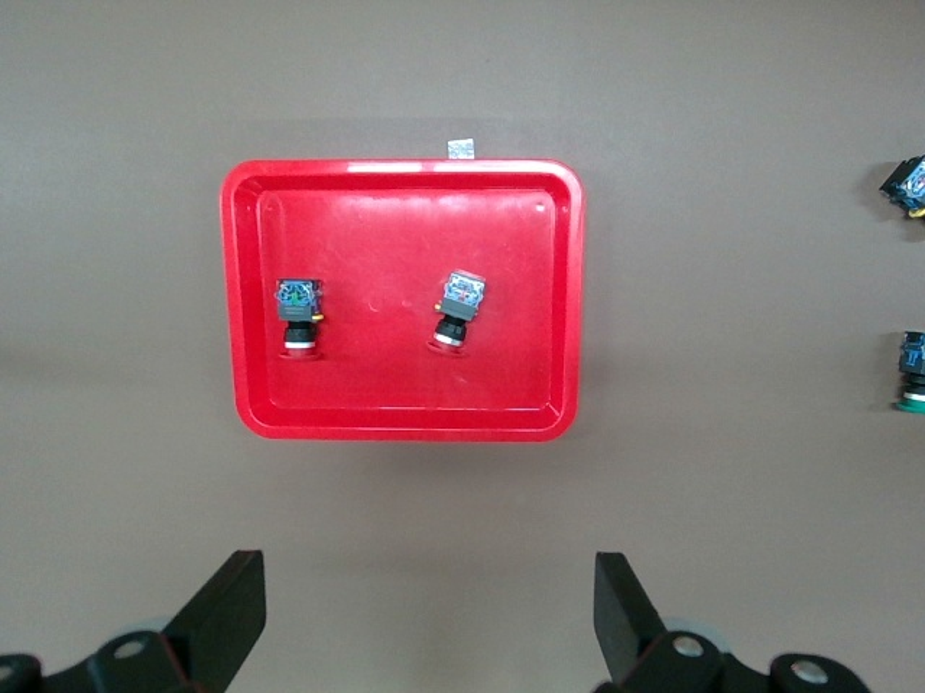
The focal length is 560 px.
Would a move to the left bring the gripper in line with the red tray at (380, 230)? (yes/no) yes
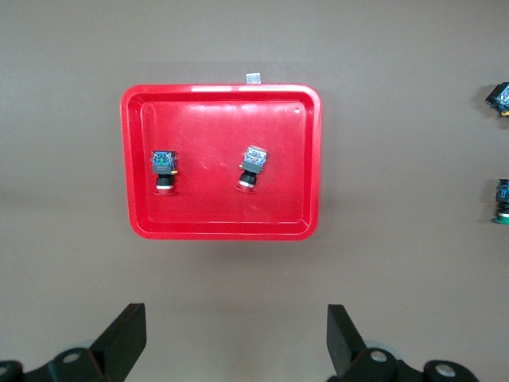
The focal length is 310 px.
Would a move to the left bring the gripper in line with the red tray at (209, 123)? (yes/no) yes
